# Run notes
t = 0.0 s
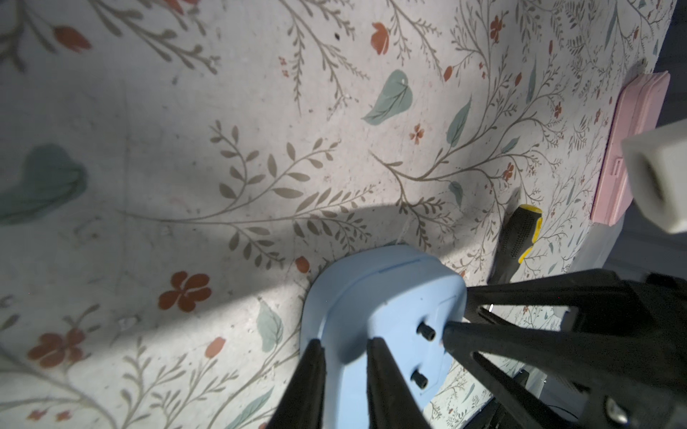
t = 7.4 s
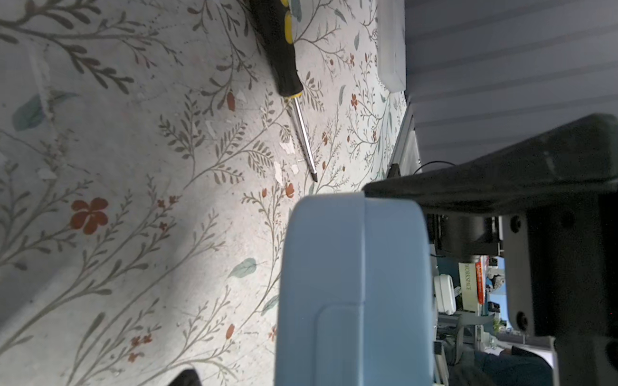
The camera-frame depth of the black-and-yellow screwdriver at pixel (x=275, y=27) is 21.4 centimetres.
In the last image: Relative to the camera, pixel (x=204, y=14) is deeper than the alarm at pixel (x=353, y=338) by 11.4 centimetres.
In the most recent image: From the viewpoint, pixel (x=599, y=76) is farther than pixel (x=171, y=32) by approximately 34.6 centimetres.
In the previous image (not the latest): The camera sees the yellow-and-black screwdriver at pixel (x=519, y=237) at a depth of 21.4 centimetres.
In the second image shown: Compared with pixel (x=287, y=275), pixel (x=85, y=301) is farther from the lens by 4.9 centimetres.
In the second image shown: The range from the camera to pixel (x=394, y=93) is 53.7 centimetres.
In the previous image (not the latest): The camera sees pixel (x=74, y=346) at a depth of 7.7 centimetres.
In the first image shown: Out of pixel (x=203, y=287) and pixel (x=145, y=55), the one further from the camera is pixel (x=203, y=287).
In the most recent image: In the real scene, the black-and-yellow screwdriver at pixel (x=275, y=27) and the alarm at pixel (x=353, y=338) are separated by 19.7 centimetres, point to point.
